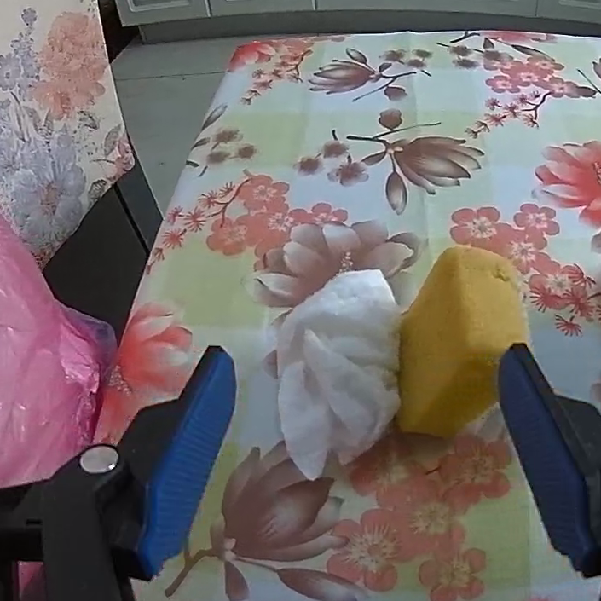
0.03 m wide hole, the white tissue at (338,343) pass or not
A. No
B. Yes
A
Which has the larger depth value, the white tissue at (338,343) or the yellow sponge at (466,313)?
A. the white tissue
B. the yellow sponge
A
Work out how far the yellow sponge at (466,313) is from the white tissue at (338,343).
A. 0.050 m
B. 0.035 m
A
